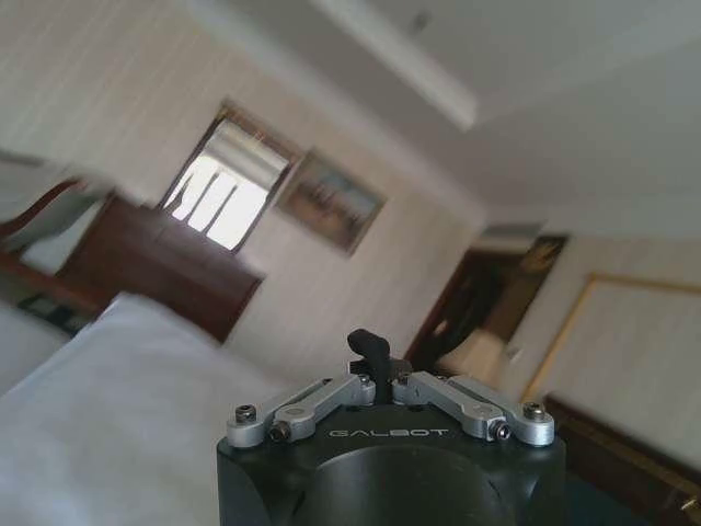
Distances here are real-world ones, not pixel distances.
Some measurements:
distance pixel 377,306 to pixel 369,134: 1507 millimetres
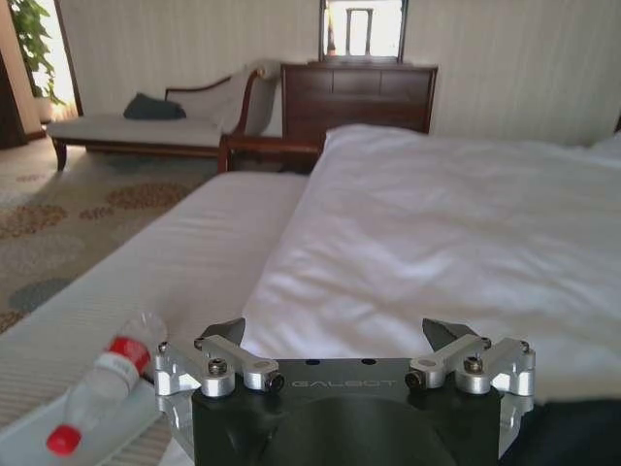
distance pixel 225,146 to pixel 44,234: 1188 millimetres
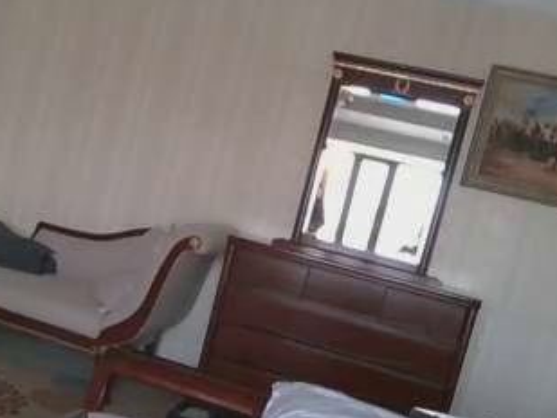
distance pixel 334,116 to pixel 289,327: 1117 millimetres
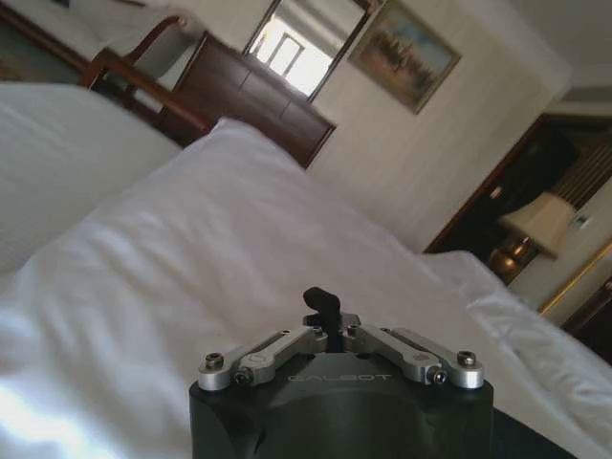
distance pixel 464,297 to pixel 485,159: 2551 millimetres
